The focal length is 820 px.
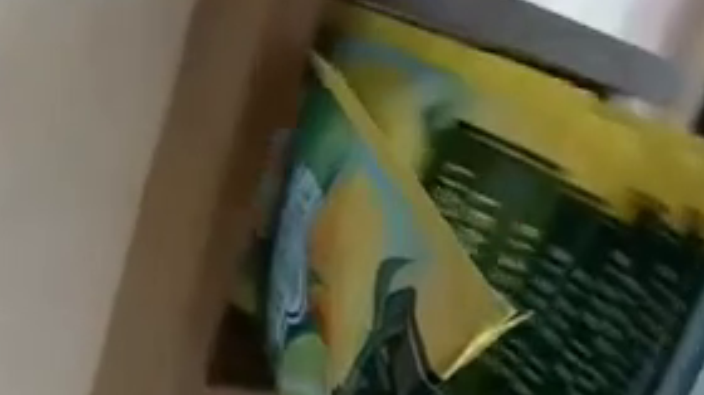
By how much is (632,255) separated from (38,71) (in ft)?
0.389

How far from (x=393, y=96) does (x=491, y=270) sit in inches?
1.28

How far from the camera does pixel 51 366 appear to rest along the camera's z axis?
0.610ft

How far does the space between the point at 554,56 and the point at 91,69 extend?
92 mm

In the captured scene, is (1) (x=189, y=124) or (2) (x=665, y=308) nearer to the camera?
(2) (x=665, y=308)

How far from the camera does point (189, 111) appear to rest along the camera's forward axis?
168 mm

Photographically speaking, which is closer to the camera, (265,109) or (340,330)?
(340,330)

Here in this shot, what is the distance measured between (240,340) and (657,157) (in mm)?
80

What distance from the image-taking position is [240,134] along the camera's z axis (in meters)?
0.146

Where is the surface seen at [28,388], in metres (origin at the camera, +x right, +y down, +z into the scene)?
(-0.076, 0.045, 0.185)

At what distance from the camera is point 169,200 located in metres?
0.167

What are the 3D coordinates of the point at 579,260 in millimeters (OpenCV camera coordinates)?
(36, 10, 132)

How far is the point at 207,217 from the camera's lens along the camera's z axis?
0.150m

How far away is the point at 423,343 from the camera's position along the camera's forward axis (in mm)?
105

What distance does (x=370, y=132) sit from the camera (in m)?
0.125

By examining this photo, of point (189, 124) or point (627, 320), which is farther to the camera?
point (189, 124)

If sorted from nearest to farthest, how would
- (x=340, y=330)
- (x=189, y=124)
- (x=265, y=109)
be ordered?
1. (x=340, y=330)
2. (x=265, y=109)
3. (x=189, y=124)

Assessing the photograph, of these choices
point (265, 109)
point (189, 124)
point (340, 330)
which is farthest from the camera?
point (189, 124)

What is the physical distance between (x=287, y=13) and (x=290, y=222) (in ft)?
0.115

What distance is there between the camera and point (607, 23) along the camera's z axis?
21.6 centimetres

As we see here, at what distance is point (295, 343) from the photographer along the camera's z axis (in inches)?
5.35

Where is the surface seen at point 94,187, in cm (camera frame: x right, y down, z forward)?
(-5.6, -0.2, 17.8)

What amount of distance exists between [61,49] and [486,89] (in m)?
0.088
